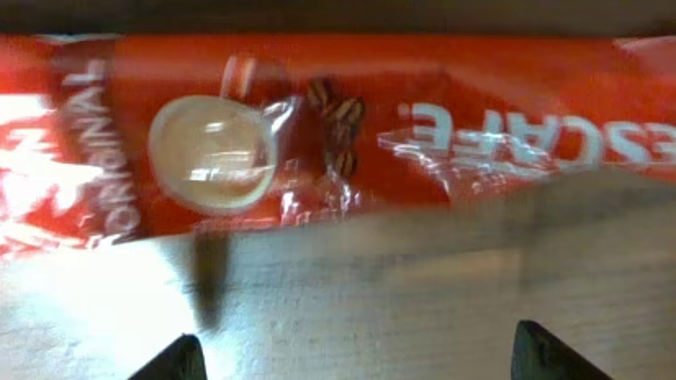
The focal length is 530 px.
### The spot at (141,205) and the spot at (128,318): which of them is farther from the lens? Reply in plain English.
The spot at (128,318).

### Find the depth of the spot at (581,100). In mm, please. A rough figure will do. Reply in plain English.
77mm, roughly.

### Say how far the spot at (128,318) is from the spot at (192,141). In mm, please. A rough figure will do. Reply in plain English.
Best guess: 52mm.

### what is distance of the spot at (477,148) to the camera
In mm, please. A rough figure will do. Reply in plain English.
77mm.

